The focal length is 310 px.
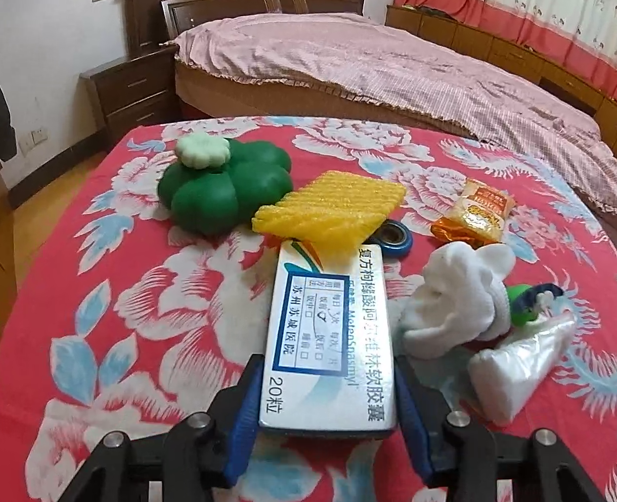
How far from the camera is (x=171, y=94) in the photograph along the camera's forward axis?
1.261 m

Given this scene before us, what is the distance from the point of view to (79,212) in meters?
0.202

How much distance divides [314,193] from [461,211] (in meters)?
0.097

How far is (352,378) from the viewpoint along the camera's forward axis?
3.96 inches

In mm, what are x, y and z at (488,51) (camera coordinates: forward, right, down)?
(1996, 1585, -1921)

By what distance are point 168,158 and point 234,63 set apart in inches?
38.11

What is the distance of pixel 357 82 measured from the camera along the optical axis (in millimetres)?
741

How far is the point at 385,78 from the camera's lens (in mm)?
727

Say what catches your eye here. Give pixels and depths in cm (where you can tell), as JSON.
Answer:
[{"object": "yellow foam net", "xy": [331, 207]}, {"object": "bench", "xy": [104, 303], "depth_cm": 14.5}, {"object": "dark tape ring", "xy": [390, 244]}, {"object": "white medicine box", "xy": [329, 333], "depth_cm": 11.4}, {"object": "orange snack wrapper", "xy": [477, 212], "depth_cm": 17.9}, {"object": "clear plastic bag", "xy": [519, 368]}]

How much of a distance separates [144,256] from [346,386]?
0.469ft

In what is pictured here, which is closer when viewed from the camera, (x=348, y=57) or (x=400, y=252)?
(x=400, y=252)

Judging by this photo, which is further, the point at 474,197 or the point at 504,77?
the point at 504,77

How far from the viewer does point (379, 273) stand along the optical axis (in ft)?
0.439

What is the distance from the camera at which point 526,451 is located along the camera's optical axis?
5.3cm

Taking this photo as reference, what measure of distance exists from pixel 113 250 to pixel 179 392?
11.1 centimetres

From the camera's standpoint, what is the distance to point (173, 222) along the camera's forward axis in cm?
19.0

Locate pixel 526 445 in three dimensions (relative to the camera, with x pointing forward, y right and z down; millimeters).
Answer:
(55, 61, 53)
